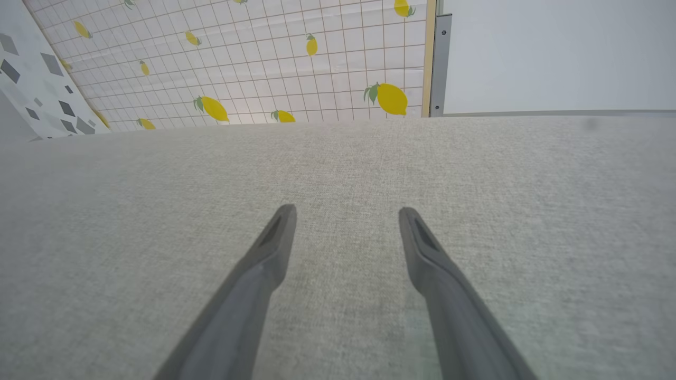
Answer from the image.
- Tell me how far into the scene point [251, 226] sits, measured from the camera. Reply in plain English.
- The distance from the camera to point [251, 226] is 15 centimeters.
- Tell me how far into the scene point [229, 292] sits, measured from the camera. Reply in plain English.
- The distance from the camera to point [229, 292] is 7 centimeters.
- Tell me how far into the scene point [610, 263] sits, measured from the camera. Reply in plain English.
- The distance from the camera to point [610, 263] is 10 centimeters.
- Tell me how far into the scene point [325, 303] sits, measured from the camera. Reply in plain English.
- The distance from the camera to point [325, 303] is 11 centimeters.
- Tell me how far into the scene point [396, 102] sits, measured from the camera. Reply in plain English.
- The distance from the camera to point [396, 102] is 70 centimeters.
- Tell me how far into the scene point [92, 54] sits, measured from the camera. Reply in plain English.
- The distance from the camera to point [92, 54] is 82 centimeters.
